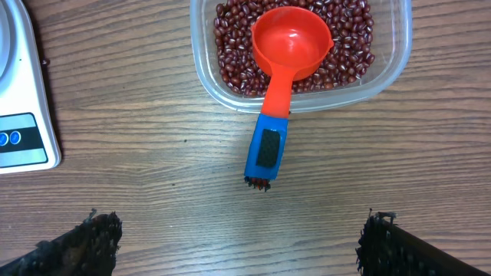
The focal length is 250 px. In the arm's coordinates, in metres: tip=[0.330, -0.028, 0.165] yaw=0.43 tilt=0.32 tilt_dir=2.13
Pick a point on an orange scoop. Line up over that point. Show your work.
Orange scoop: pixel (292, 41)
Where the gripper would land: (248, 176)
Error right in the image: about 0.037 m
Error up in the image: about 0.107 m
Image right, in the arm's axes = (cos(yaw), sin(yaw)) = (cos(0.43), sin(0.43)) = (0.909, 0.417)
Image up, in the arm's axes = (-sin(yaw), cos(yaw)) = (-0.417, 0.909)
Move = error right * image right + error up * image up = 0.037 * (0.909, 0.417) + 0.107 * (-0.417, 0.909) = (-0.011, 0.113) m
New position = tip + move = (0.330, -0.028) + (-0.011, 0.113) = (0.319, 0.085) m
Distance to move = sqrt((-0.011)^2 + 0.113^2) = 0.114 m
Lined up before the move (within 0.02 m)? 0.114 >= 0.02, so no
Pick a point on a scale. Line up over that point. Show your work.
Scale: pixel (29, 149)
Where the gripper would land: (248, 176)
Error right in the image: about -0.236 m
Error up in the image: about 0.001 m
Image right, in the arm's axes = (cos(yaw), sin(yaw)) = (cos(0.43), sin(0.43)) = (0.909, 0.417)
Image up, in the arm's axes = (-sin(yaw), cos(yaw)) = (-0.417, 0.909)
Move = error right * image right + error up * image up = -0.236 * (0.909, 0.417) + 0.001 * (-0.417, 0.909) = (-0.215, -0.098) m
New position = tip + move = (0.330, -0.028) + (-0.215, -0.098) = (0.115, -0.126) m
Distance to move = sqrt((-0.215)^2 + (-0.098)^2) = 0.236 m
Lined up before the move (within 0.02 m)? 0.236 >= 0.02, so no
